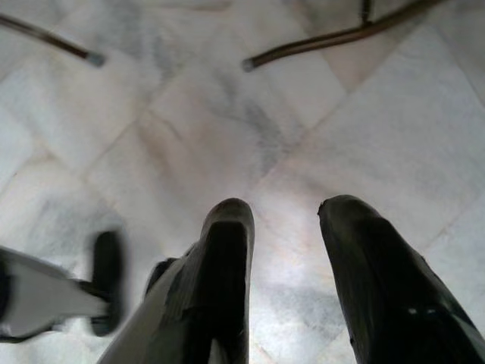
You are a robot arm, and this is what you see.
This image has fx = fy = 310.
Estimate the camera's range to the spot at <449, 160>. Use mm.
~639 millimetres
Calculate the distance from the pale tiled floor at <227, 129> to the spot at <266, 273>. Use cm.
~31.5 centimetres
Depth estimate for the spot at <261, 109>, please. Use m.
~0.656 metres
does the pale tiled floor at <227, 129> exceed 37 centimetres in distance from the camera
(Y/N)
Y
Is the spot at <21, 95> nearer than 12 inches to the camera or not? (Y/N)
N
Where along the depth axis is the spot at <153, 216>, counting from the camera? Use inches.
~25.7 inches
